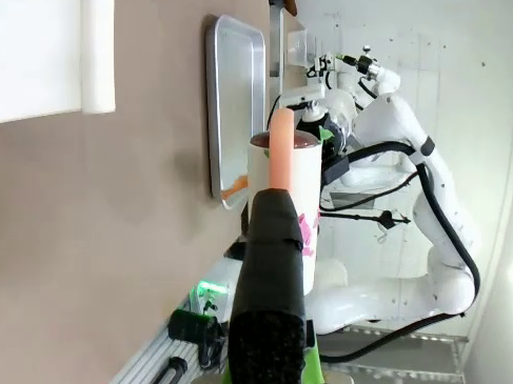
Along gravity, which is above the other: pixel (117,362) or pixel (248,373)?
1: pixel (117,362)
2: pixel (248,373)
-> 2
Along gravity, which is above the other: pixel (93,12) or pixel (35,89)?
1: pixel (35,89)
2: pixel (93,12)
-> 2
